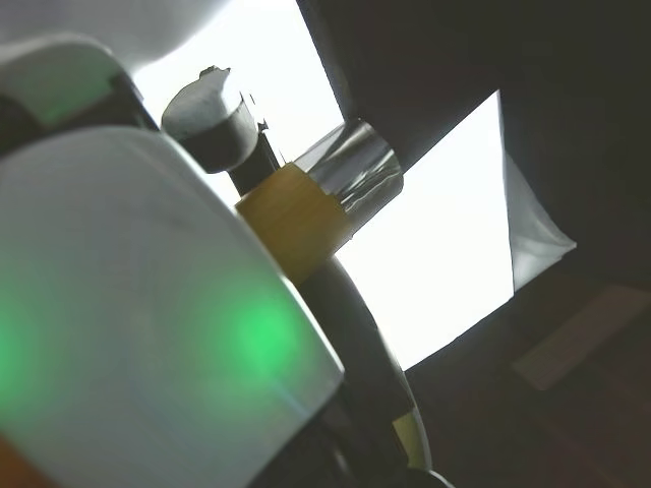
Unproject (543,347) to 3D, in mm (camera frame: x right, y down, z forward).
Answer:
(1054, 379, 1703)

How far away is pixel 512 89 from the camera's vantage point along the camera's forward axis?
41.7 cm

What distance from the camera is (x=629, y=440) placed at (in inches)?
57.31

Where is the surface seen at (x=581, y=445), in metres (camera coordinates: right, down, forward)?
(1.127, 0.801, 1.519)

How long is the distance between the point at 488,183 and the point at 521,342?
5.025 feet

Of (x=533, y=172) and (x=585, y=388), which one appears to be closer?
(x=533, y=172)

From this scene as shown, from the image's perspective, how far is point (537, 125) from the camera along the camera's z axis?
1.470 feet

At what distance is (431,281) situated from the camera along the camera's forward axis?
1.837ft

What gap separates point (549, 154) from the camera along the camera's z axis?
47.8 centimetres

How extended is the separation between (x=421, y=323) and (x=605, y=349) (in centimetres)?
156.7

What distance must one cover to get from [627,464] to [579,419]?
220mm

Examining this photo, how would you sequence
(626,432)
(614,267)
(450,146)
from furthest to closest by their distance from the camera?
(626,432)
(614,267)
(450,146)

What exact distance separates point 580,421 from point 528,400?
0.230 meters

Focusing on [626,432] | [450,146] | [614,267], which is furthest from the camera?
[626,432]

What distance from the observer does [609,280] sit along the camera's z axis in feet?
2.140

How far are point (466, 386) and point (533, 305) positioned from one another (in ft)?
1.853

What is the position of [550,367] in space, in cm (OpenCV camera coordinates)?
(106.8, 47.4, 166.3)

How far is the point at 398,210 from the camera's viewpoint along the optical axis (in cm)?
44.8

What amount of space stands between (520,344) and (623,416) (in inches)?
20.20

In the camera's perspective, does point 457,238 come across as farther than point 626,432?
No

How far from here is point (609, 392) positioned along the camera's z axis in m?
1.546

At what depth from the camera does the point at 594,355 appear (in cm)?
162.6
